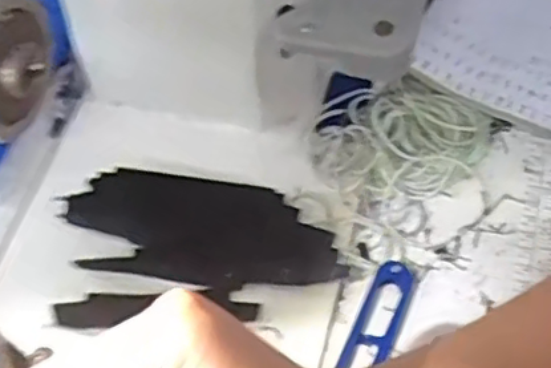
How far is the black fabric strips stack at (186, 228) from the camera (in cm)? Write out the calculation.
Edges: (61, 213), (338, 253)
Physical size ~ 15.3 cm
Size in pixels = sqrt((338 - 61)**2 + (253 - 213)**2) = 280 px
Focal length ~ 770 px
Depth = focal length * physical size / size in pixels = 770 * 15.3 / 280 = 42.1 cm
